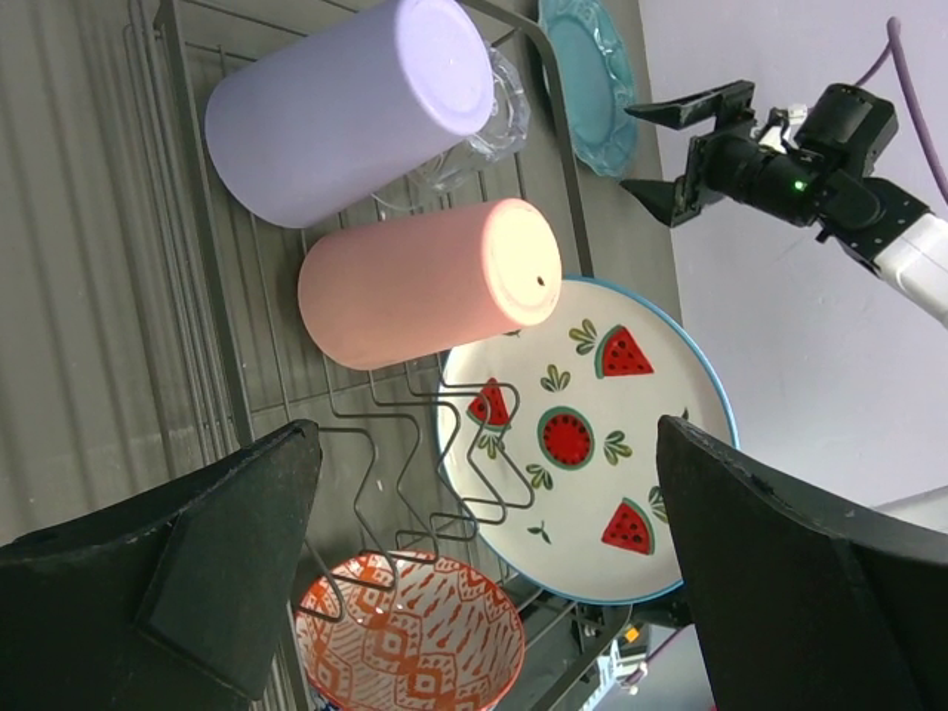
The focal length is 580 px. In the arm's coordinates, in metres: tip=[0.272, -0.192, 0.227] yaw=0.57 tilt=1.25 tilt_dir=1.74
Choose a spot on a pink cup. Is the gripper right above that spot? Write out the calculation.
Pink cup: pixel (409, 288)
Spot straight below the gripper: (164, 449)
Gap right in the picture ≈ 0.062 m
Gap up in the picture ≈ 0.074 m
Picture right, in the arm's axes = (cos(yaw), sin(yaw)) = (cos(0.57), sin(0.57)) = (0.842, 0.540)
Picture up, in the arm's axes = (-sin(yaw), cos(yaw)) = (-0.540, 0.842)
Move = gap right × picture right + gap up × picture up = 0.062 × (0.842, 0.540) + 0.074 × (-0.540, 0.842) = (0.012, 0.096) m
Goal = tip + move = (0.272, -0.192) + (0.012, 0.096) = (0.284, -0.096) m
Distance to move = √(0.012² + 0.096²) = 0.097 m
Lined up (within 0.02 m)? 0.097 ≥ 0.02, so no
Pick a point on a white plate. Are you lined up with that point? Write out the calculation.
White plate: pixel (611, 366)
Spot straight below the gripper: (164, 449)
Gap right in the picture ≈ 0.191 m
Gap up in the picture ≈ 0.050 m
Picture right, in the arm's axes = (cos(yaw), sin(yaw)) = (cos(0.57), sin(0.57)) = (0.842, 0.540)
Picture up, in the arm's axes = (-sin(yaw), cos(yaw)) = (-0.540, 0.842)
Move = gap right × picture right + gap up × picture up = 0.191 × (0.842, 0.540) + 0.050 × (-0.540, 0.842) = (0.134, 0.145) m
Goal = tip + move = (0.272, -0.192) + (0.134, 0.145) = (0.406, -0.047) m
Distance to move = √(0.134² + 0.145²) = 0.197 m
Lined up (within 0.02 m)? 0.197 ≥ 0.02, so no
